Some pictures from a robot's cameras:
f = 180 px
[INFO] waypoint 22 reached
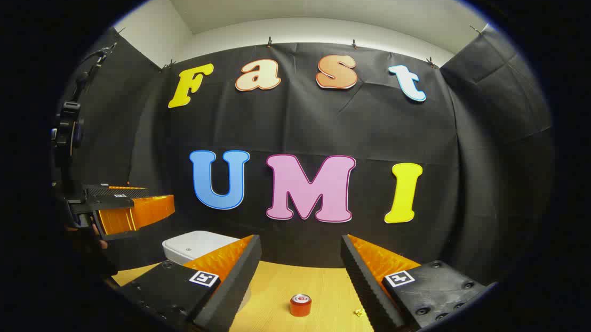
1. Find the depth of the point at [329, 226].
662 millimetres or so.
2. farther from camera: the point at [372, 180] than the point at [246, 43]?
Nope
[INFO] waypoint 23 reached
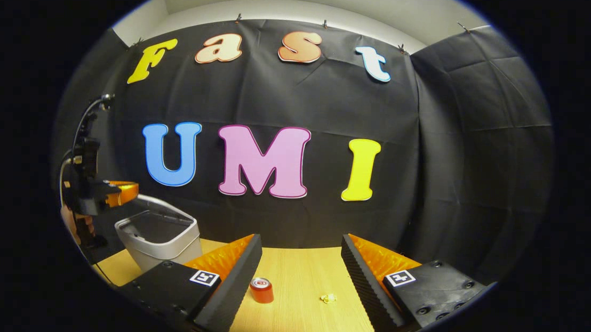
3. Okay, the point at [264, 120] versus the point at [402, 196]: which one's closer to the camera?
The point at [264, 120] is nearer the lens.
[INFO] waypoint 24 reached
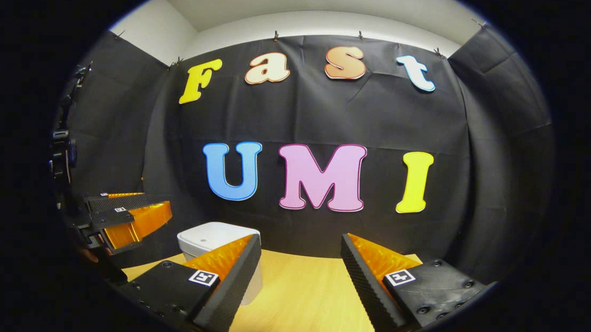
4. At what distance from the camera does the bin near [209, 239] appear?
Close to 374 millimetres.
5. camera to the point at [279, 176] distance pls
Estimated at 714 millimetres.
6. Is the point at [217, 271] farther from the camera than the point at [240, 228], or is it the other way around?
I'd go with the point at [240, 228].
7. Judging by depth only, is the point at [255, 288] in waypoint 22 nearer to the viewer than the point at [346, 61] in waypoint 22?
Yep
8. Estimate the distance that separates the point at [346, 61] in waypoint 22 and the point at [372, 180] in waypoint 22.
Roughly 688 millimetres.
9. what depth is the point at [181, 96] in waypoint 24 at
It's 724 millimetres away.
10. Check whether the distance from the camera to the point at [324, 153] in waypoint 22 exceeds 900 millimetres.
Nope
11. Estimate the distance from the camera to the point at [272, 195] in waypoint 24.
That's 726 millimetres.
